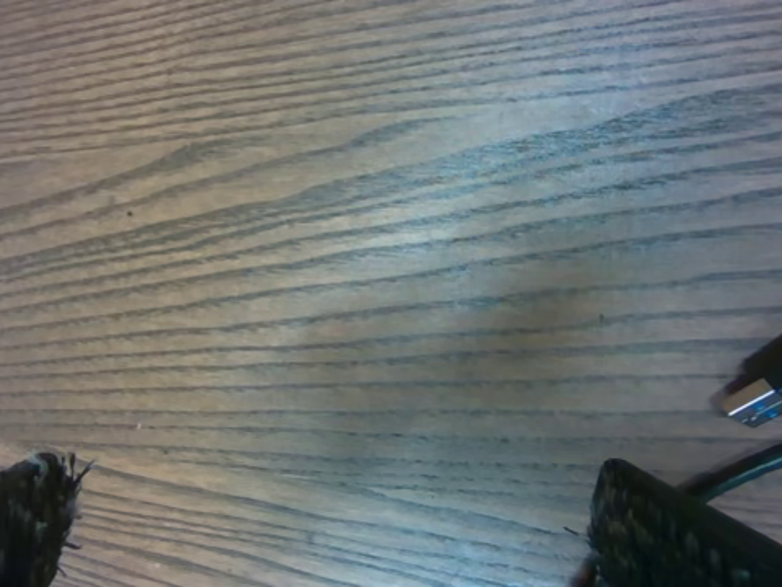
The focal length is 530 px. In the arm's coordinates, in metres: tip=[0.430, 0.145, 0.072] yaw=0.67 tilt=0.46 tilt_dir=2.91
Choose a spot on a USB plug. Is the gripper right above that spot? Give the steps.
USB plug: pixel (781, 383)
Spot straight below the gripper: (412, 382)
Offset right in the image ≈ 0.093 m
Offset up in the image ≈ 0.009 m
Image right, in the arm's axes = (cos(yaw), sin(yaw)) = (cos(0.67), sin(0.67)) = (0.784, 0.621)
Image up, in the arm's axes = (-sin(yaw), cos(yaw)) = (-0.621, 0.784)
Move = offset right × image right + offset up × image up = 0.093 × (0.784, 0.621) + 0.009 × (-0.621, 0.784) = (0.067, 0.065) m
Target = tip + move = (0.430, 0.145) + (0.067, 0.065) = (0.497, 0.210) m
Distance to move = √(0.067² + 0.065²) = 0.093 m
Lined up (within 0.02 m)? 0.093 ≥ 0.02, so no
